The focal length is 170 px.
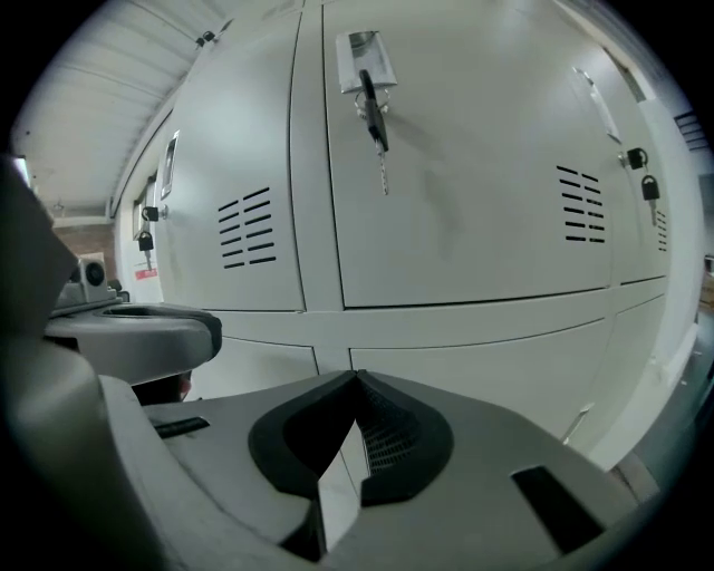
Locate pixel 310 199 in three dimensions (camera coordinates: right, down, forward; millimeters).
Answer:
(-31, -59, 105)

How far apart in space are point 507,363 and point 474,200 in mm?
131

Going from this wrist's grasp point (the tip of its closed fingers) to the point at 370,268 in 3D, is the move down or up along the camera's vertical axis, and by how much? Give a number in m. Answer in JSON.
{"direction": "up", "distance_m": 0.064}

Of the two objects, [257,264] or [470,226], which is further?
[257,264]

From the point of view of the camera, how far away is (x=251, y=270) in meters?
0.13

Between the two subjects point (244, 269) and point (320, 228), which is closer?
point (320, 228)

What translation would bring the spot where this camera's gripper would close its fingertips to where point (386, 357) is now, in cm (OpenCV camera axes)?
(2.9, -0.1, 0.9)

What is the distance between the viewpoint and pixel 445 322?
102 mm

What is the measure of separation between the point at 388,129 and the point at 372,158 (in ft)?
0.08

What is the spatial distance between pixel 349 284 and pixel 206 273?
6.18 inches

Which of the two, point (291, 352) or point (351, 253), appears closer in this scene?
point (351, 253)

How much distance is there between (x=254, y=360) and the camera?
5.88 inches

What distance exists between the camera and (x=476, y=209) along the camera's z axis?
0.277 feet

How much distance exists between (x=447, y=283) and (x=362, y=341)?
7.0 centimetres

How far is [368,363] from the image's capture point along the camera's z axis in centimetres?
12.0

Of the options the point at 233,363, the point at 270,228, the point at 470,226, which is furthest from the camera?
the point at 233,363

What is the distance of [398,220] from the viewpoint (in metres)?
0.10

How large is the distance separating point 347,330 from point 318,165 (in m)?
0.12

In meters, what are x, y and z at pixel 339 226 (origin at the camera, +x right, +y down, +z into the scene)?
(-0.011, -0.038, 0.105)

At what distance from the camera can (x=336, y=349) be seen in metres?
0.12

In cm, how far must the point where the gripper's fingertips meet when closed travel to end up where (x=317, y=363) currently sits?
3.7

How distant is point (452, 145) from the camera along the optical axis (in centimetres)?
7.9

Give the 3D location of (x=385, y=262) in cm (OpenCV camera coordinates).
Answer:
(1.8, -1.4, 10.3)

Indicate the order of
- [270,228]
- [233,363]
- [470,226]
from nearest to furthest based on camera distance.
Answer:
[470,226] → [270,228] → [233,363]

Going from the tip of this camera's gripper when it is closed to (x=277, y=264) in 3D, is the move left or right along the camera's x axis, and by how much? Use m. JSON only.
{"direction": "left", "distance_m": 0.054}

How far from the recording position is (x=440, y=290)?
0.327 feet

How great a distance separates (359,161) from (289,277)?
3.70 inches
